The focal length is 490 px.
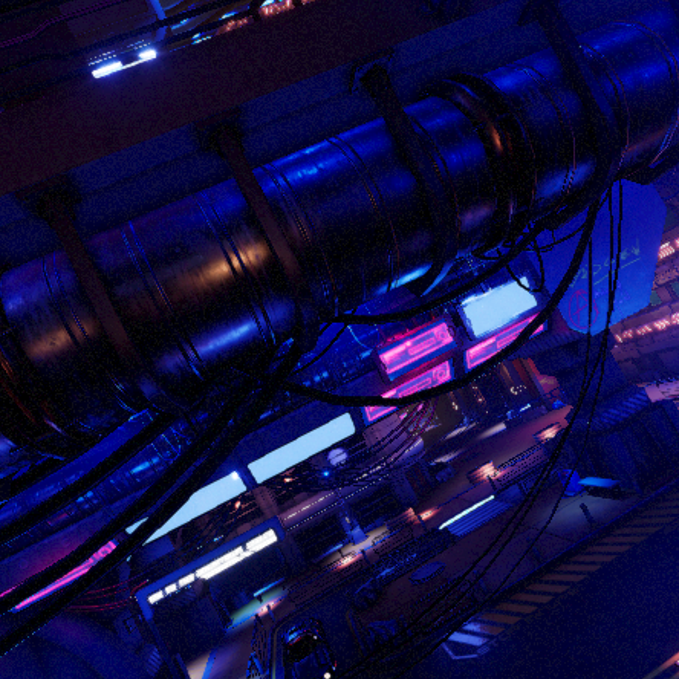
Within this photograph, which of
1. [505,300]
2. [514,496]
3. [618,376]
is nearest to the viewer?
[505,300]

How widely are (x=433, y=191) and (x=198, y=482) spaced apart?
4.01 m

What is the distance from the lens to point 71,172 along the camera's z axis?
3995mm

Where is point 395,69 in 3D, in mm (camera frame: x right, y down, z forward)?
(540, -2605, 4919)

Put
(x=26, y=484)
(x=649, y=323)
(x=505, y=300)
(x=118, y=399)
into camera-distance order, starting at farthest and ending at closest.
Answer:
(x=649, y=323) → (x=505, y=300) → (x=26, y=484) → (x=118, y=399)

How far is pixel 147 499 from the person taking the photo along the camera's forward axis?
561 centimetres

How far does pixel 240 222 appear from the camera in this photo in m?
4.37

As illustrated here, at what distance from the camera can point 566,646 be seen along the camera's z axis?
48.2 feet

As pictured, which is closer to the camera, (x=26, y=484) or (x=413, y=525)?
(x=26, y=484)

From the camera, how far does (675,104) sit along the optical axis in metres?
5.43

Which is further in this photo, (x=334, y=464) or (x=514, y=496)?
(x=334, y=464)

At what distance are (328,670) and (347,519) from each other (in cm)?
1839

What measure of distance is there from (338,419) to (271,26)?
647 inches

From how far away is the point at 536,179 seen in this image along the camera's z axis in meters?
5.03

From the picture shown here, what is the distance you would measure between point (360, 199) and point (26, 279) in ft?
9.71

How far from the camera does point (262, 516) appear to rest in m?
37.8

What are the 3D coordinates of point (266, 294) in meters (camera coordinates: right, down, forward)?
(-0.66, -0.40, 4.46)

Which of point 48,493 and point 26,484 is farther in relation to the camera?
point 48,493

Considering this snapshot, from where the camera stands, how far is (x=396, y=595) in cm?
2402

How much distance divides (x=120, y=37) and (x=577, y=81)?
435 cm

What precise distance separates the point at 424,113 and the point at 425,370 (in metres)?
16.0

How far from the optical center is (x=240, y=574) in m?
16.5

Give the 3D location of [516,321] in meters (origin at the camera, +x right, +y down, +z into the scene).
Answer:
(7.62, -0.70, 21.27)
